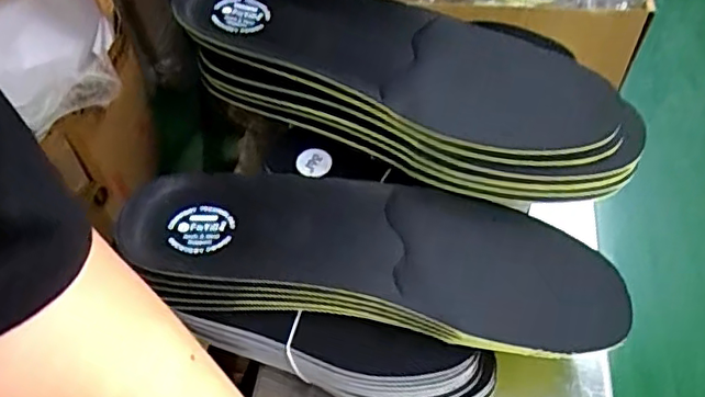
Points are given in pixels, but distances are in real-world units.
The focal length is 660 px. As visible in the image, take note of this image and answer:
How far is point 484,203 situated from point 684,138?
264 millimetres

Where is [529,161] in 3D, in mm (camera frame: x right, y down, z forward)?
(113, -23, 420)

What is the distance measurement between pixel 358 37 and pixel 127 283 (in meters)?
0.291

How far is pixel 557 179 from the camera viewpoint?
16.67 inches

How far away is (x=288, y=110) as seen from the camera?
0.469 m

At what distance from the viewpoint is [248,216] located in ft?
1.383

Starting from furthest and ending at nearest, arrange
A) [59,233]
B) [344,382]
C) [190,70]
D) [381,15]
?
[190,70]
[381,15]
[344,382]
[59,233]

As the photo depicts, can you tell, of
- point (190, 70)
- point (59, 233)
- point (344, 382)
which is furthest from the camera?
point (190, 70)

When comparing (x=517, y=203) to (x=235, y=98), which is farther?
(x=235, y=98)

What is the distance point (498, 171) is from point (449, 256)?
64mm

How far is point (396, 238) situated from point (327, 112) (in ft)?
0.336

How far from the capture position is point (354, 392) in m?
0.408

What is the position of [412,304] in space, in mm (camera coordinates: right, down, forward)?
(35, 62, 383)

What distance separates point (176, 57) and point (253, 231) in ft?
4.767

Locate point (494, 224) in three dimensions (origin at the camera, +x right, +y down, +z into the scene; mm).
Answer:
(94, 17, 434)

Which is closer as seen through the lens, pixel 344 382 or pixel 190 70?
pixel 344 382

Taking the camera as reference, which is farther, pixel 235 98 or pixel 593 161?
pixel 235 98

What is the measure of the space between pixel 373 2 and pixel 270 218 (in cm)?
17.7

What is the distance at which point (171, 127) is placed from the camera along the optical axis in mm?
1870

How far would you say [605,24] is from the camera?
20.08 inches

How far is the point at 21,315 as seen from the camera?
18.7 cm

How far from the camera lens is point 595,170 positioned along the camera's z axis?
42.1cm

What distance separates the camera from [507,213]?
1.440 feet
